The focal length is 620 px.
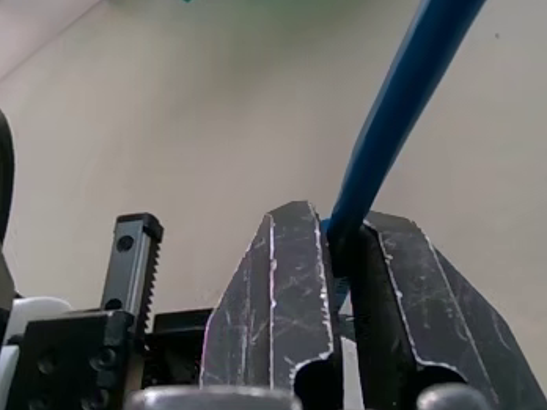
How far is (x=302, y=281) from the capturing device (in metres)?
0.07

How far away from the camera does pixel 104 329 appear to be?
6.10 inches

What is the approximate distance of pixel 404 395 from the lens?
0.06 m

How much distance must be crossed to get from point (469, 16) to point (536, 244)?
9.9cm

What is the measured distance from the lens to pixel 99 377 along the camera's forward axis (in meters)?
0.15

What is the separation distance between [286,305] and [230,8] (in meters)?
0.25

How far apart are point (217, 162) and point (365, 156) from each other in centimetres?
18.2

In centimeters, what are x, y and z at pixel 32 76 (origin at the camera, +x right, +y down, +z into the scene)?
(-18.2, -9.8, 47.0)

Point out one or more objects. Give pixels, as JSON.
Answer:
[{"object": "cable", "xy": [453, 10]}]

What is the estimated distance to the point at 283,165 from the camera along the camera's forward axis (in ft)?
0.74

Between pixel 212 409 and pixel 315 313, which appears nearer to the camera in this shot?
pixel 212 409

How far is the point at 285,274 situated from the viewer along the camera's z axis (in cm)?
7.6

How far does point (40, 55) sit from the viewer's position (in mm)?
478

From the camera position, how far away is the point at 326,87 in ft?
0.74

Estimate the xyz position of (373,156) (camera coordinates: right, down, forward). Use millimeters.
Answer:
(12, -6, 75)

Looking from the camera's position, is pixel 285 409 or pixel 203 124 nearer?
pixel 285 409

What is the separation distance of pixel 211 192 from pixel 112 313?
10.0 cm

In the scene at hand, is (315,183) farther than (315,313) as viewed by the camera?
Yes
